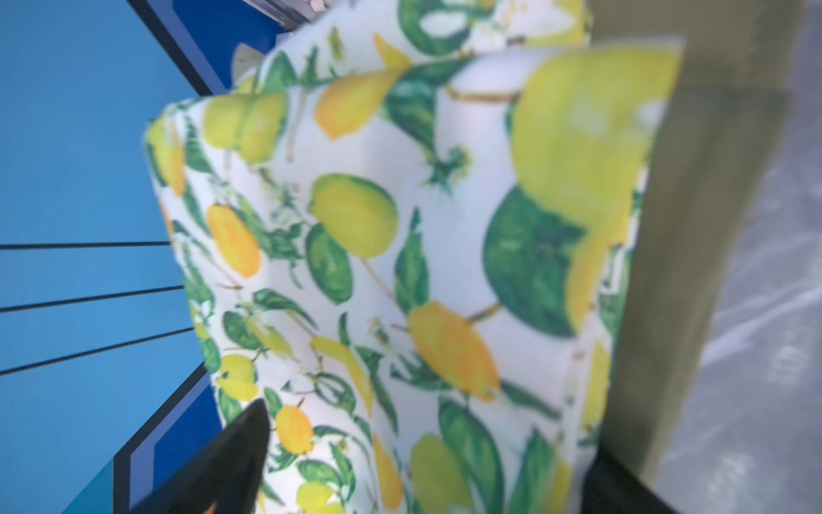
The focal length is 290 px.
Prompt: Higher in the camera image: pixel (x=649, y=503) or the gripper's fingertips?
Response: the gripper's fingertips

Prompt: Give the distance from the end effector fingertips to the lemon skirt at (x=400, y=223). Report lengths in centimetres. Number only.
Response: 6.6

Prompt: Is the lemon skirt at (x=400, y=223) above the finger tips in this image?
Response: yes

